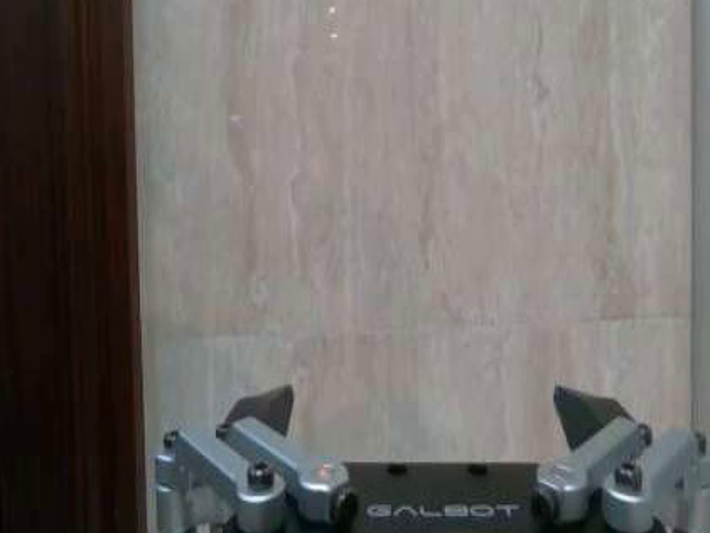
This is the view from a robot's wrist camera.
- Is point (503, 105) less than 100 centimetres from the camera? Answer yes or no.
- yes
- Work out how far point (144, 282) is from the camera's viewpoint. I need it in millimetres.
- The depth is 499 millimetres.
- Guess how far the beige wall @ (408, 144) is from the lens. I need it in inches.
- It's roughly 19.2 inches from the lens.
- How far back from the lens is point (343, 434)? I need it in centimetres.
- Somewhere near 50.6 centimetres.
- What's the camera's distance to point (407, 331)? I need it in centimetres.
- The camera is 50.0 centimetres from point (407, 331).
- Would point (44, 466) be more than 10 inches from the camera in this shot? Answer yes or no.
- yes
